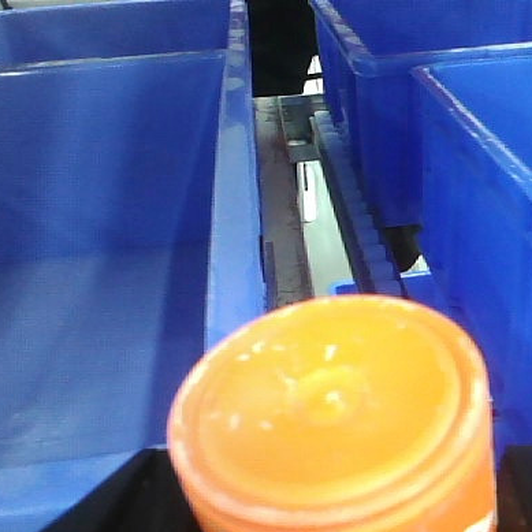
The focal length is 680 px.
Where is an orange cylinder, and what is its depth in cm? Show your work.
Pixel: (338, 426)
Edges: (180, 479), (494, 473)
Size in pixels = √((494 - 180)² + (479 - 473)²) = 314 px
Actual size ≈ 4.2 cm
Distance from the camera = focal length · actual size / size in pixels = 680 · 4.2 / 314 = 9.1 cm
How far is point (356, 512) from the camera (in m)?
0.080
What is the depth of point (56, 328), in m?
0.533
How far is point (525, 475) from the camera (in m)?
0.097
